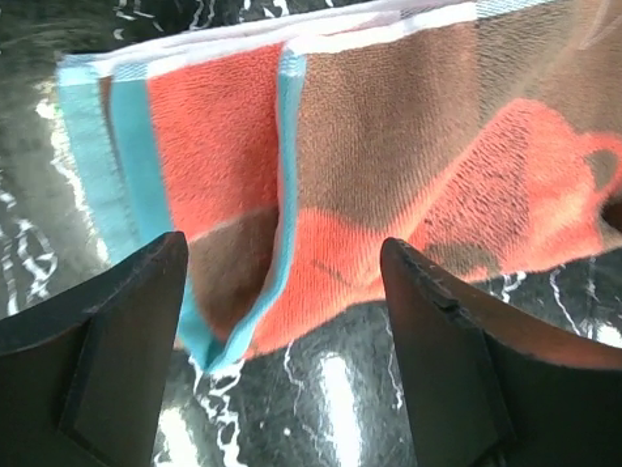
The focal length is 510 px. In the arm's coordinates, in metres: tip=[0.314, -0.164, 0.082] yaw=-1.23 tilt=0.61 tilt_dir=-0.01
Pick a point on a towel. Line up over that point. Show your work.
Towel: at (467, 122)
Going straight down, the gripper lands at: (254, 196)
Error right in the picture ≈ 0.077 m
Error up in the picture ≈ 0.030 m
Picture right, in the arm's axes = (cos(yaw), sin(yaw)) = (cos(-1.23), sin(-1.23)) = (0.334, -0.942)
Picture up, in the arm's axes = (-sin(yaw), cos(yaw)) = (0.942, 0.334)
Move = error right · picture right + error up · picture up = 0.077 · (0.334, -0.942) + 0.030 · (0.942, 0.334) = (0.054, -0.063) m
New position = tip + move = (0.314, -0.164) + (0.054, -0.063) = (0.368, -0.227) m
Length of the move = √(0.054² + (-0.063)²) = 0.083 m
Lined up before moving (within 0.02 m)? 0.083 ≥ 0.02, so no
